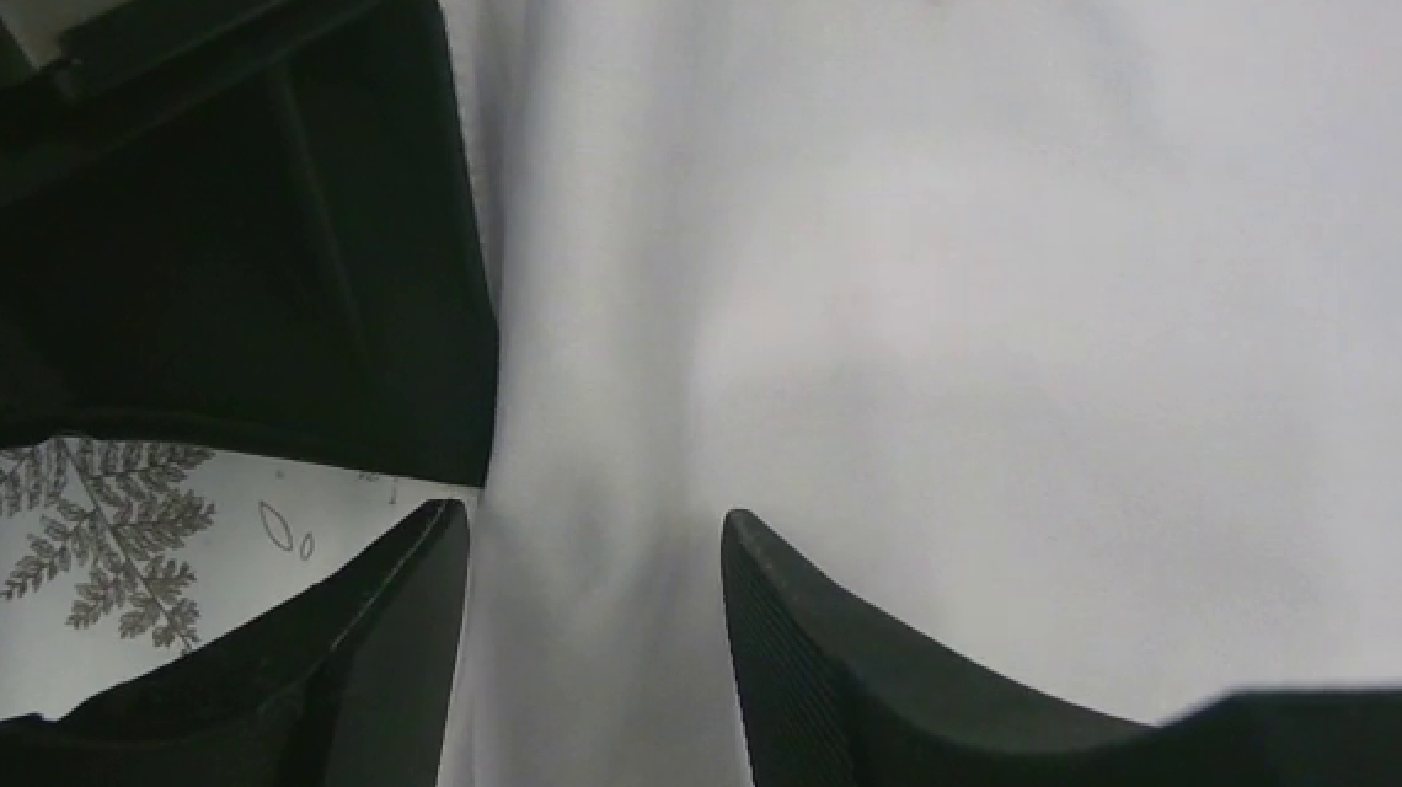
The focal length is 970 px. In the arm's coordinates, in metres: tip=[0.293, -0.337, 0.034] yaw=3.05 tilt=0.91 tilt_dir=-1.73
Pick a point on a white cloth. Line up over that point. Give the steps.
White cloth: at (940, 161)
Going straight down, the gripper lands at: (579, 517)
Offset right in the image ≈ 0.065 m
Offset up in the image ≈ 0.063 m
Image right, in the arm's axes = (cos(yaw), sin(yaw)) = (cos(3.05), sin(3.05)) = (-0.996, 0.091)
Image up, in the arm's axes = (-sin(yaw), cos(yaw)) = (-0.091, -0.996)
Move = offset right × image right + offset up × image up = 0.065 × (-0.996, 0.091) + 0.063 × (-0.091, -0.996) = (-0.070, -0.057) m
Target = tip + move = (0.293, -0.337) + (-0.070, -0.057) = (0.223, -0.394) m
Length of the move = √((-0.070)² + (-0.057)²) = 0.090 m
Lined up already (within 0.02 m)? 0.090 ≥ 0.02, so no
